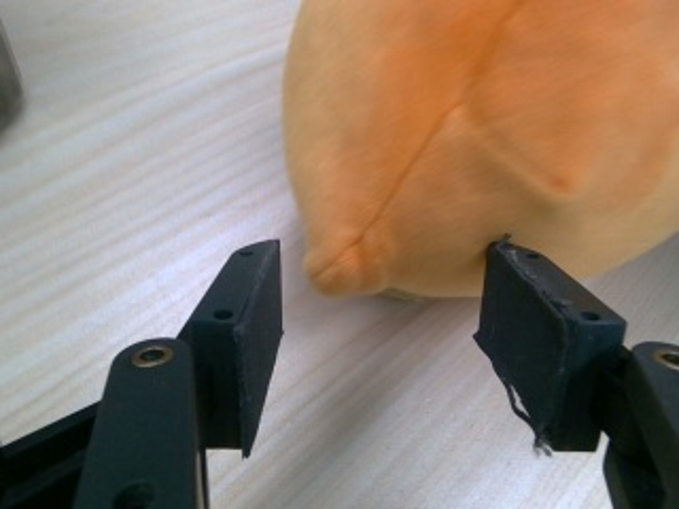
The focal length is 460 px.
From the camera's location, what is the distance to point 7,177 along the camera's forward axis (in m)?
0.164

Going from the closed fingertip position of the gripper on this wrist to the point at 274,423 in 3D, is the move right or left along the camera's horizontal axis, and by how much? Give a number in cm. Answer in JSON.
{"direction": "left", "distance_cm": 2.9}

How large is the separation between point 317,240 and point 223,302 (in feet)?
0.098

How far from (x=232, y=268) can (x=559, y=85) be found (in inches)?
3.07

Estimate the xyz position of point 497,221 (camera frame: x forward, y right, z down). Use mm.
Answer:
(91, 31, -7)

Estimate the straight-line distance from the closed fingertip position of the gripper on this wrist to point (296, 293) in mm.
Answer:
50

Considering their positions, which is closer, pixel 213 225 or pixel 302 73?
pixel 302 73

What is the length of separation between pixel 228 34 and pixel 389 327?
165mm

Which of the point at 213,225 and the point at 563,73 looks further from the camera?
the point at 213,225

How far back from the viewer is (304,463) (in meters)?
0.129

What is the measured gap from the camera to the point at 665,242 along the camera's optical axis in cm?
19.3

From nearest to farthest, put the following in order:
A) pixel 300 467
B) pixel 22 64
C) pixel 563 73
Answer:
pixel 563 73 → pixel 300 467 → pixel 22 64

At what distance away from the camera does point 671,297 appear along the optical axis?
178 mm

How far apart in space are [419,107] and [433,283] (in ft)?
0.126

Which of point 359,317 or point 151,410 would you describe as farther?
point 359,317

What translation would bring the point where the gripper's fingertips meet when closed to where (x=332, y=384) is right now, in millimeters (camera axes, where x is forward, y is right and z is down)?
(28, -13, 33)

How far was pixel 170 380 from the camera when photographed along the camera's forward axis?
0.063 m

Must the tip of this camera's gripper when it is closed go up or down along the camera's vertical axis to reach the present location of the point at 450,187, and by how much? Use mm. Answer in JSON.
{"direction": "up", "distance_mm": 23}

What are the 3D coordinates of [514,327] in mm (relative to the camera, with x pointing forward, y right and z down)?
(88, 34, 14)

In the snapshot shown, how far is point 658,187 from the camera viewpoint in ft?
0.357

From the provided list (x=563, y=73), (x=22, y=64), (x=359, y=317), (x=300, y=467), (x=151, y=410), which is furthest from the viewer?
(x=22, y=64)

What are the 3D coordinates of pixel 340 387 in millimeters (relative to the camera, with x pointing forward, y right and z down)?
(142, 0, 41)

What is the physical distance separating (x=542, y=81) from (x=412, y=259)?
0.158 feet

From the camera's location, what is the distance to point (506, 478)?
0.134 meters

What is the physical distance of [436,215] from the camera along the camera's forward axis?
107mm

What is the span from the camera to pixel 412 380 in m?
0.146

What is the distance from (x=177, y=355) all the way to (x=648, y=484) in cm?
7.0
